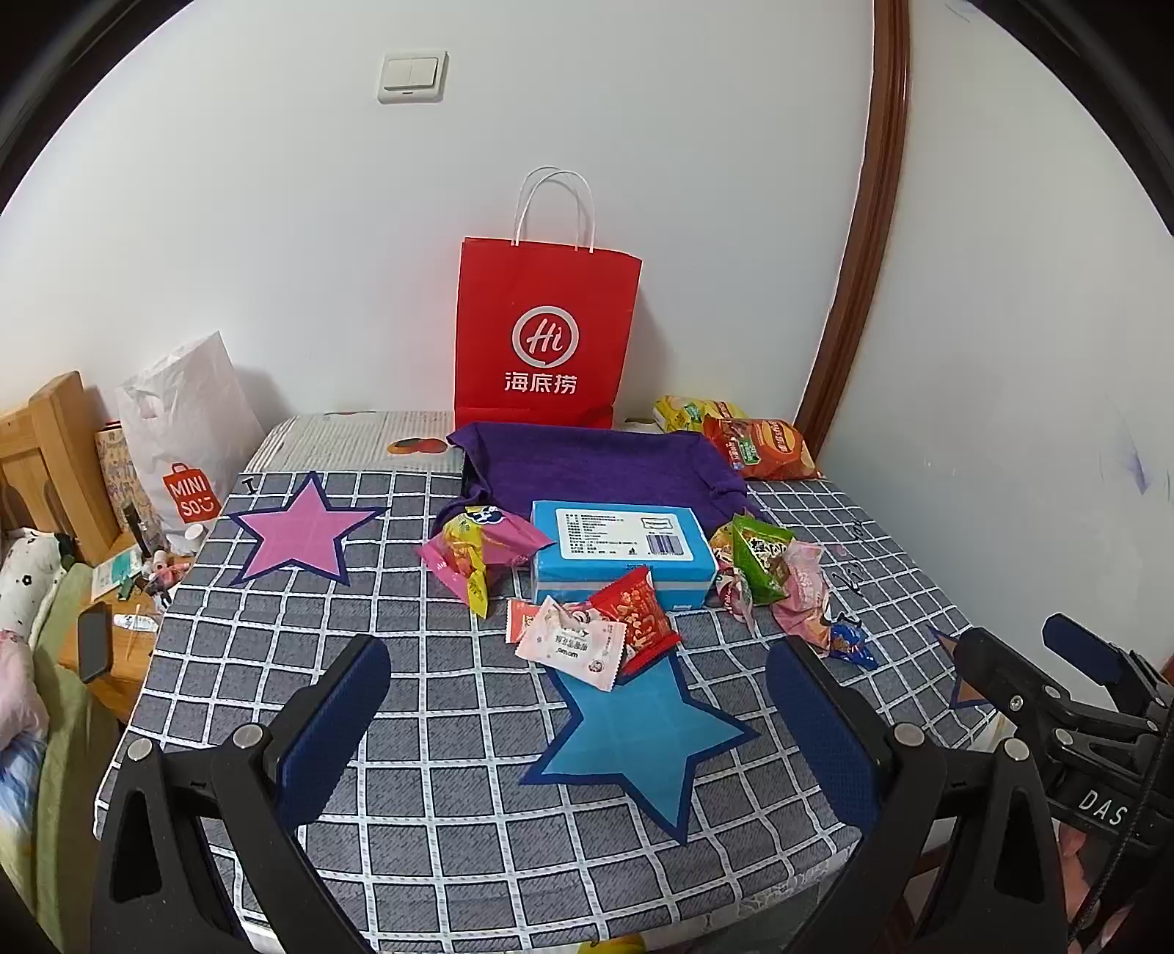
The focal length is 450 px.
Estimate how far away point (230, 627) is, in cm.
28.8
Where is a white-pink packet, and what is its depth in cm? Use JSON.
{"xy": [573, 646], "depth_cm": 32.8}
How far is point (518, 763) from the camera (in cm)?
25.9
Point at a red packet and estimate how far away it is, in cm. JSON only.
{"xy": [637, 615], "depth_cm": 34.6}
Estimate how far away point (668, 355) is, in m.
0.73
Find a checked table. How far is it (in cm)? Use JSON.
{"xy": [412, 734], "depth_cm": 26.2}
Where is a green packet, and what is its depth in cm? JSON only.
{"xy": [760, 556], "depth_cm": 37.6}
